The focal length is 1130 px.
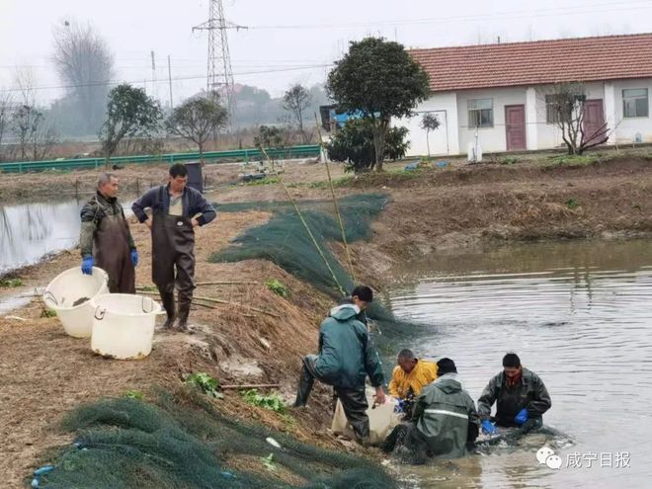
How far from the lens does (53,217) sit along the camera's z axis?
1439 inches

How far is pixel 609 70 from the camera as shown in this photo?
40812mm

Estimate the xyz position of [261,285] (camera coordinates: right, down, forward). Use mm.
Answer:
(-838, 537, 14625)

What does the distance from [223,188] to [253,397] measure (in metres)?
26.8

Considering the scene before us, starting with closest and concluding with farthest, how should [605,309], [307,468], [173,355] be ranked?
[307,468]
[173,355]
[605,309]

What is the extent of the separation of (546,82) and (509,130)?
218 centimetres

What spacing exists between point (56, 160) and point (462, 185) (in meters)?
31.2

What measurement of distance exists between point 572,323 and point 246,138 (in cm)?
5652

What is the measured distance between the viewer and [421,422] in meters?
10.2

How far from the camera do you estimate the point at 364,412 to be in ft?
33.7

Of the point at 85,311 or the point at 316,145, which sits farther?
the point at 316,145

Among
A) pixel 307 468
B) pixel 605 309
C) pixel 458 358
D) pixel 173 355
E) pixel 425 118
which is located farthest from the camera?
pixel 425 118

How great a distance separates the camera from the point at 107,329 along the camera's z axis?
9.54 m

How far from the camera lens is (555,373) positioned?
527 inches

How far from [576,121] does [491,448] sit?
27.2 m

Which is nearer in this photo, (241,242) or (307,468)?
(307,468)

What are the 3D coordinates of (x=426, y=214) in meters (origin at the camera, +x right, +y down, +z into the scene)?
(2.49, -0.74, 28.09)

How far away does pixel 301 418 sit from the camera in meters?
10.3

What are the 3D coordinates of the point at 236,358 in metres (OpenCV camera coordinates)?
(-0.89, 1.13, 11.23)

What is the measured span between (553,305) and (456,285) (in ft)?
10.3

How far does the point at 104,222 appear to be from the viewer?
422 inches

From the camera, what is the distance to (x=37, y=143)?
67.4 m
